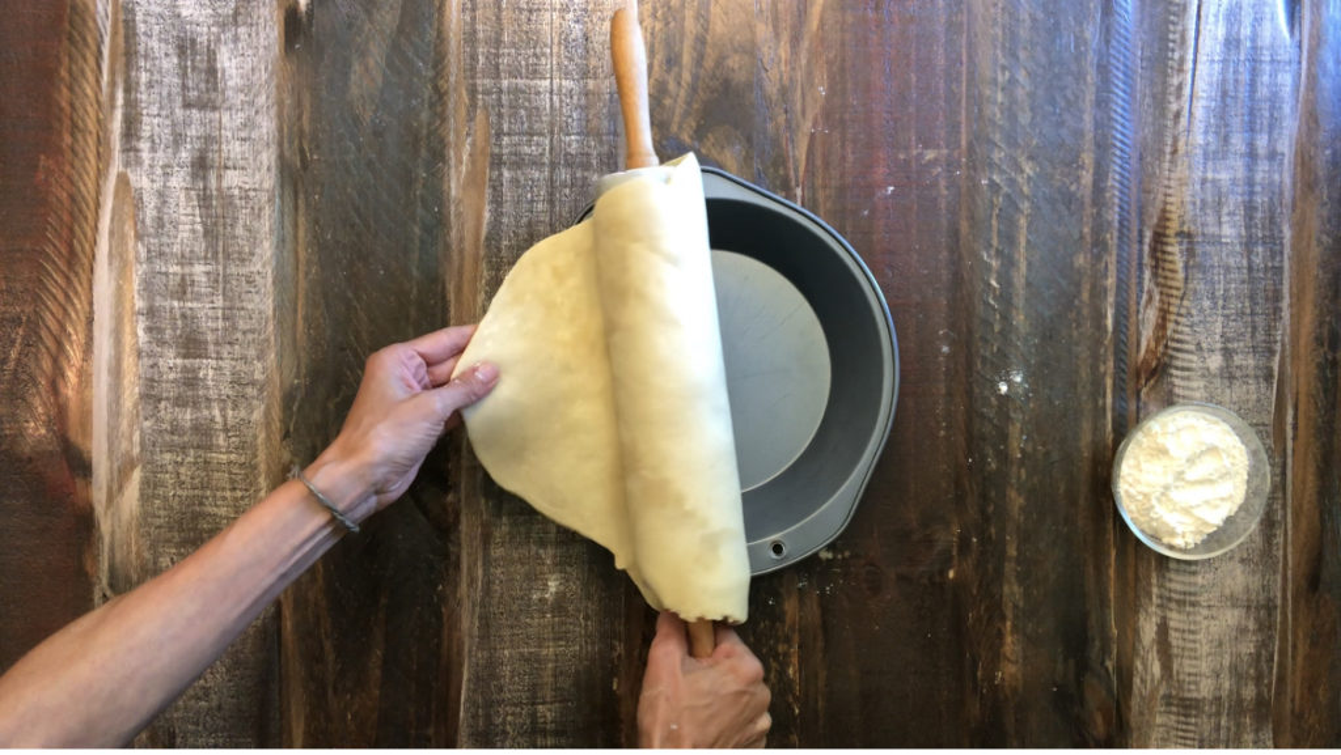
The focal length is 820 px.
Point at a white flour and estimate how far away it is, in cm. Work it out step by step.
Pixel: (1183, 476)
Edge pixels: (1150, 534), (1218, 420)
Size in pixels = sqrt((1218 - 1150)^2 + (534 - 420)^2) = 133 px
Actual size: about 7.9 cm
Distance = focal length * actual size / size in pixels = 820 * 7.9 / 133 = 48.7 cm
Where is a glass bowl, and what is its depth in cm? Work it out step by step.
Pixel: (1235, 520)
Edge pixels: (1159, 551), (1249, 427)
Size in pixels = sqrt((1249 - 1159)^2 + (551 - 427)^2) = 153 px
Actual size: about 9.4 cm
Distance = focal length * actual size / size in pixels = 820 * 9.4 / 153 = 50.4 cm
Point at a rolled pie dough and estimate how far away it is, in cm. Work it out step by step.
Pixel: (624, 391)
Edge pixels: (600, 199), (660, 605)
Size in pixels = sqrt((660 - 600)^2 + (605 - 199)^2) = 410 px
Actual size: about 22.1 cm
Distance = focal length * actual size / size in pixels = 820 * 22.1 / 410 = 44.2 cm
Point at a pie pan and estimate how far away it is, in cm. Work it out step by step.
Pixel: (796, 365)
Edge pixels: (777, 196), (821, 546)
Size in pixels = sqrt((821 - 777)^2 + (546 - 196)^2) = 353 px
Actual size: about 22.0 cm
Distance = focal length * actual size / size in pixels = 820 * 22.0 / 353 = 51.1 cm
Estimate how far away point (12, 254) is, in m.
0.519
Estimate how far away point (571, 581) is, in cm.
52.6
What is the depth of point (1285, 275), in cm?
53.2
